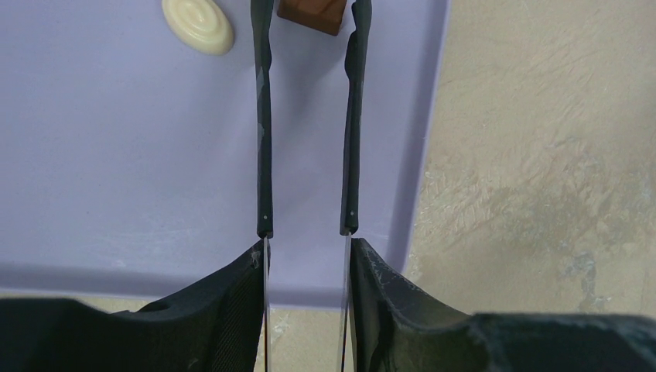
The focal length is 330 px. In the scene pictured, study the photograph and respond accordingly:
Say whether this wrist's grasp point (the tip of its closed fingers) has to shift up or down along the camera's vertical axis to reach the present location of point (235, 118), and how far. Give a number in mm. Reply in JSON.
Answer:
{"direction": "up", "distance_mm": 64}

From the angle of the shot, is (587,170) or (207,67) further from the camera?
(587,170)

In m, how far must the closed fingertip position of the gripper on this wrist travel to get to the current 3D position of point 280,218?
0.055

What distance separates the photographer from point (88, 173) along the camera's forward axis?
0.175 metres

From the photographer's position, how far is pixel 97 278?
18.1 cm

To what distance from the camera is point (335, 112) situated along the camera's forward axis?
198 millimetres

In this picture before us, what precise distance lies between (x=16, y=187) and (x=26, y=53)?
6.7 cm

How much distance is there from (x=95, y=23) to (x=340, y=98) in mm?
133

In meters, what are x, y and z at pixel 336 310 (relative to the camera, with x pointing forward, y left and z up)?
(0.214, -0.003, -0.078)

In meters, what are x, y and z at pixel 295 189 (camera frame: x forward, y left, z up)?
(0.198, 0.022, 0.000)

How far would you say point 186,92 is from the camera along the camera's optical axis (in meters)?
0.181

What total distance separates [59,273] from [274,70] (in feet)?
0.527

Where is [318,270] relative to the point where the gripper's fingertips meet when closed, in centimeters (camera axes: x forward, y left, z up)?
(5.8, 0.1, -2.5)

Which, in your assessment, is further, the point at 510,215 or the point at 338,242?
the point at 510,215

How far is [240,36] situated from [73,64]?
85 millimetres

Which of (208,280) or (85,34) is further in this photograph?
(85,34)

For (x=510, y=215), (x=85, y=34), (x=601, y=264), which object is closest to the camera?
(x=85, y=34)

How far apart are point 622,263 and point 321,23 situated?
288 mm

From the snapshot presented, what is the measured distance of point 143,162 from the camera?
0.180m

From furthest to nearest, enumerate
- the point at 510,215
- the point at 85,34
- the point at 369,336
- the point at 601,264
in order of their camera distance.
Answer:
the point at 601,264
the point at 510,215
the point at 85,34
the point at 369,336

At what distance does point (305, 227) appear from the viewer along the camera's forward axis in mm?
201

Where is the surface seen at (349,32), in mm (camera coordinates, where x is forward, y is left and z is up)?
(194, -10, 92)

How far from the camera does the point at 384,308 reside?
78mm

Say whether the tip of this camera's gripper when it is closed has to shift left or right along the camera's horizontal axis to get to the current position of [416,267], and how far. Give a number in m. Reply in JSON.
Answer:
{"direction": "right", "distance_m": 0.064}

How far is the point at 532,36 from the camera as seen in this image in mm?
222

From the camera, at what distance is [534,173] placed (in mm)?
234

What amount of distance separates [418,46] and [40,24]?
0.662 feet
